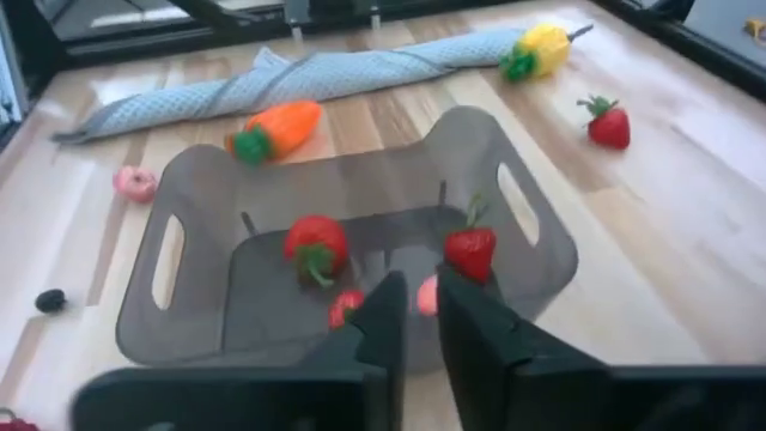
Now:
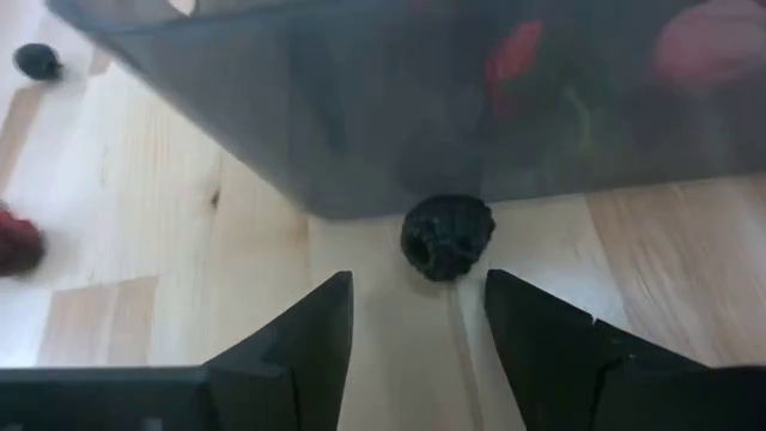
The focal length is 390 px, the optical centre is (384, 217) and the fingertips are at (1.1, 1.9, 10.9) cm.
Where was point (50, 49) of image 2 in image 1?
[62, 292]
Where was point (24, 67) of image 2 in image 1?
[40, 306]
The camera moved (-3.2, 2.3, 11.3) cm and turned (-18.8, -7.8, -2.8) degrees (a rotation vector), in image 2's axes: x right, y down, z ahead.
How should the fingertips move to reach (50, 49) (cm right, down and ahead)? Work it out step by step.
Match in image 1: (62, 292)
Lens distortion: small
Corrected for the turn = (62, 292) rotated by (18.8, 7.8, 2.8) degrees = (143, 149)
Parallax in y = 149 - 49 = 100 px
Pixels from centre = 149 - 217 = -68 px
Depth = (focal length * move down - pixels from centre * move ahead) / parallax = (390 * 2.3 - (-68) * 11.3) / 100 = (897 - (-768.4)) / 100 = 1665.4 / 100 = 16.7 cm
Right of the camera ≈ -14.5 cm
Down from the camera ≈ -7.3 cm
Offset = (right, down, depth) - fingertips = (-14.5, -7.3, 16.7) - (1.1, 1.9, 10.9) = (-15.6, -9.2, 5.8) cm
Between the fingers? no
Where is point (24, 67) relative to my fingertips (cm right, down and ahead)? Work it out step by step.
Match in image 1: (40, 306)
Lens distortion: small
Corrected for the turn = (40, 306) rotated by (18.8, 7.8, 2.8) degrees = (128, 160)
Parallax in x = 128 - 24 = 104 px
Pixels from centre = 128 - 384 = -256 px
Depth = (focal length * move right - pixels from centre * move ahead) / parallax = (390 * (-3.2) - (-256) * 11.3) / 104 = (-1248 - (-2892.8)) / 104 = 1644.8 / 104 = 15.8 cm
Right of the camera ≈ -14.7 cm
Down from the camera ≈ -6.2 cm
Offset = (right, down, depth) - fingertips = (-14.7, -6.2, 15.8) - (1.1, 1.9, 10.9) = (-15.8, -8.1, 4.9) cm
Between the fingers? no
